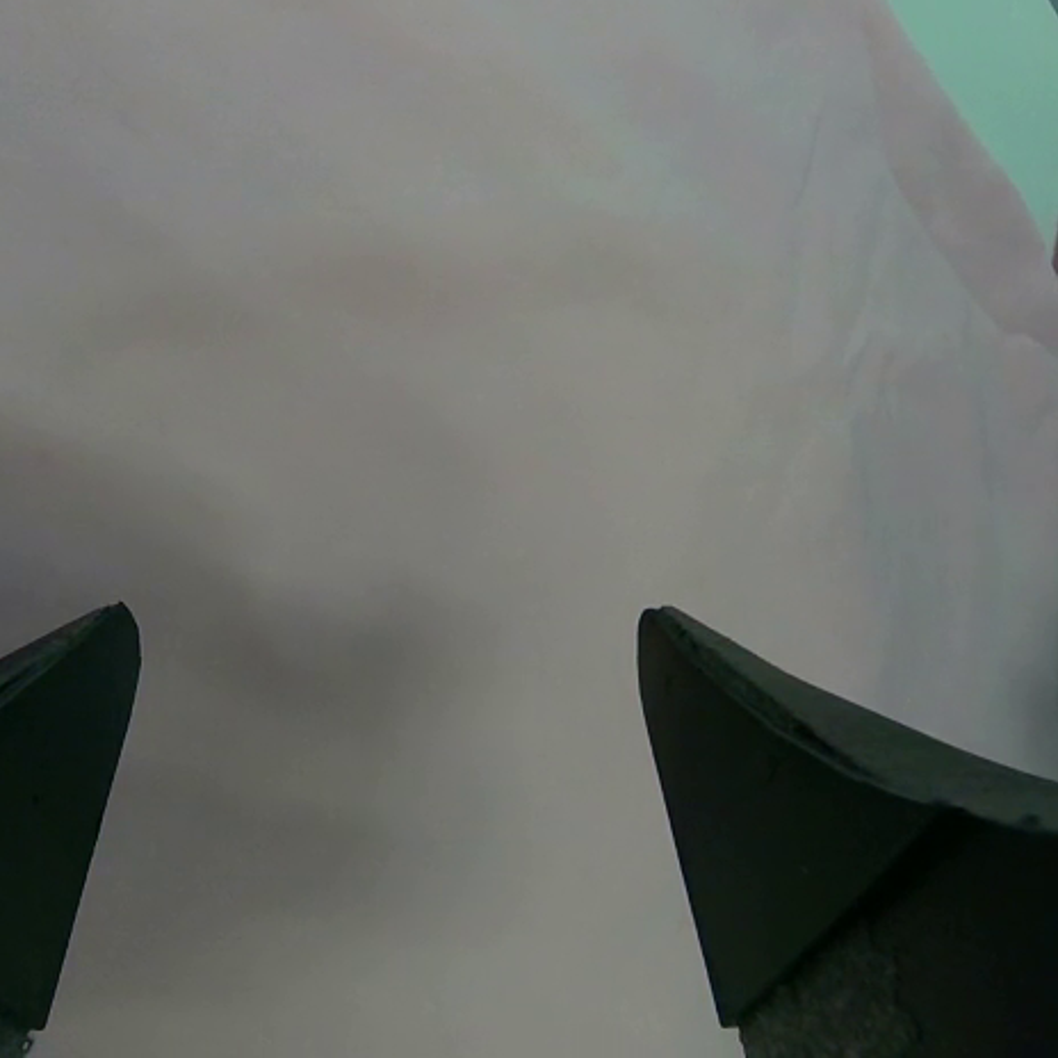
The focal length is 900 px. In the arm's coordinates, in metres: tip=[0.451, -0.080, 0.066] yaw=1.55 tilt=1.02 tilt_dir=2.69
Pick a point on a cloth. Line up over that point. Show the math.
Cloth: pixel (395, 327)
Where the gripper would land: (274, 601)
Error right in the picture ≈ 0.028 m
Error up in the picture ≈ 0.061 m
Picture right, in the arm's axes = (cos(yaw), sin(yaw)) = (cos(1.55), sin(1.55)) = (0.021, 1.000)
Picture up, in the arm's axes = (-sin(yaw), cos(yaw)) = (-1.000, 0.021)
Move = error right × picture right + error up × picture up = 0.028 × (0.021, 1.000) + 0.061 × (-1.000, 0.021) = (-0.060, 0.029) m
Goal = tip + move = (0.451, -0.080) + (-0.060, 0.029) = (0.391, -0.051) m
Length of the move = √((-0.060)² + 0.029²) = 0.067 m
Lined up before moving (within 0.02 m)? 0.067 ≥ 0.02, so no
